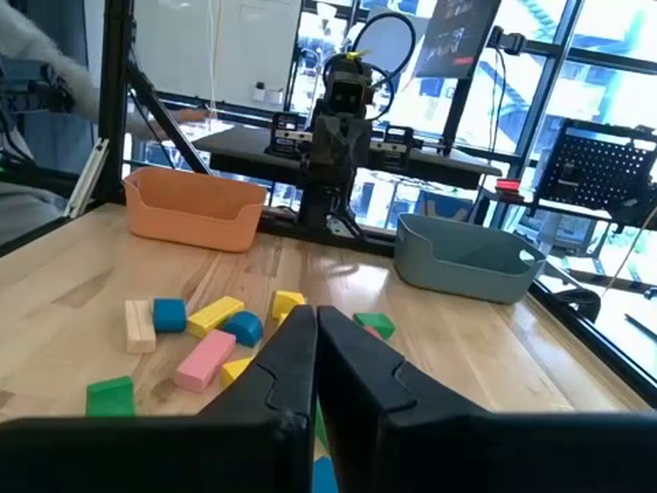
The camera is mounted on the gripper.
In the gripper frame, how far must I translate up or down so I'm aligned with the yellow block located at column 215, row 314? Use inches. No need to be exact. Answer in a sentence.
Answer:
In the gripper's own frame, the vertical correction needed to align with the yellow block located at column 215, row 314 is 6 in down.
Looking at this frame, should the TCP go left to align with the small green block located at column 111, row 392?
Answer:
Yes.
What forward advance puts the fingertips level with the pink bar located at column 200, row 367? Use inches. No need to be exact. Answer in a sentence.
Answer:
The remaining forward travel before the fingers are even with the pink bar located at column 200, row 367 is 8 in.
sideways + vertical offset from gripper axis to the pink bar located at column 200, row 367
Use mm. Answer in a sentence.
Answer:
To line the gripper up with the pink bar located at column 200, row 367 in its own frame, it should move 73 mm left and 164 mm down.
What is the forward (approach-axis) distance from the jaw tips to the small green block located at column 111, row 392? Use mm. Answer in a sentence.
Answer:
The fingertips would draw even with the small green block located at column 111, row 392 after a forward move of 153 mm.
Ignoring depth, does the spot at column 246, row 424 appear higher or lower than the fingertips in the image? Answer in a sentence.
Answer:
In the image, the spot at column 246, row 424 appears lower than the fingertips.
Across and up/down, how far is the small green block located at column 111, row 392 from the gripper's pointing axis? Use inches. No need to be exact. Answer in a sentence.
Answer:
To line the gripper up with the small green block located at column 111, row 392 in its own frame, it should move 5 in left and 6 in down.
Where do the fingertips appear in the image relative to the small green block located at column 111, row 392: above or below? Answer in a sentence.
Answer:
In the image, the fingertips are above the small green block located at column 111, row 392.
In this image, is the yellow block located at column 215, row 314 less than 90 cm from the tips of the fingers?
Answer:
Yes.
